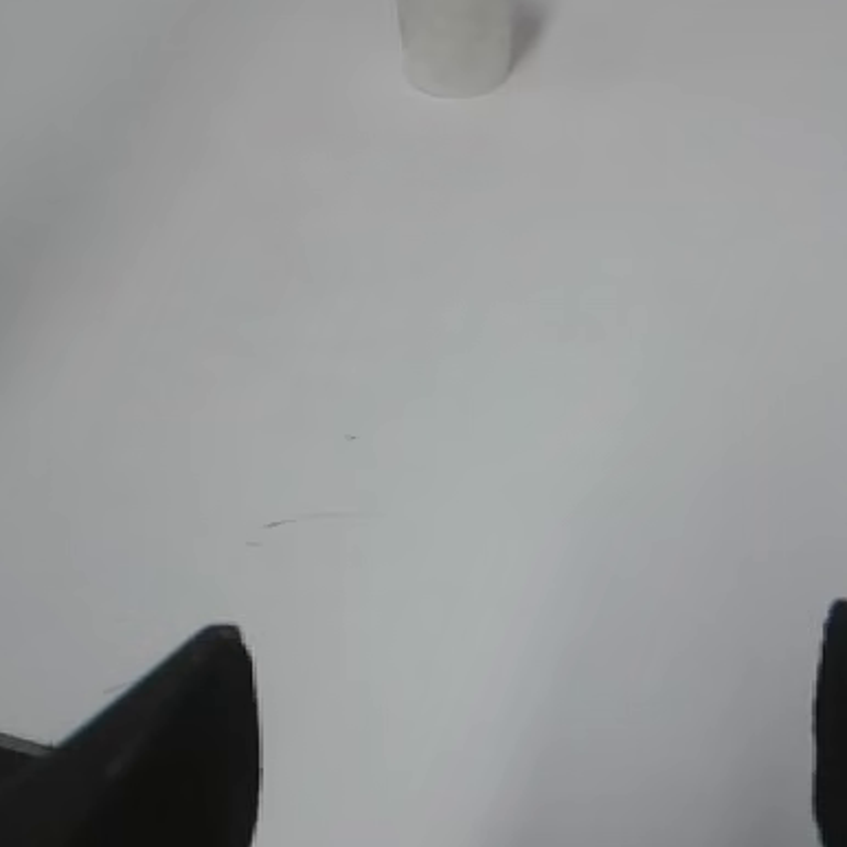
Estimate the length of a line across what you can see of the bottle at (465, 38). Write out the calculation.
True size ≈ 5.3 cm
Edge pixels: (402, 38), (510, 38)
Size in pixels = 510 - 402 = 108 px
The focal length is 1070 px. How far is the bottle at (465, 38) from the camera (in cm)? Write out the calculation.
Depth = focal length × true size / size in pixels = 1070 × 5.3 / 108 = 52.5 cm
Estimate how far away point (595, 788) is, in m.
0.336
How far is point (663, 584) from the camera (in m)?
0.379
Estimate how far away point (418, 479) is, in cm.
40.2
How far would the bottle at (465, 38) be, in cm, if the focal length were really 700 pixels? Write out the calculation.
Depth = focal length × true size / size in pixels = 700 × 5.3 / 108 = 34.4 cm
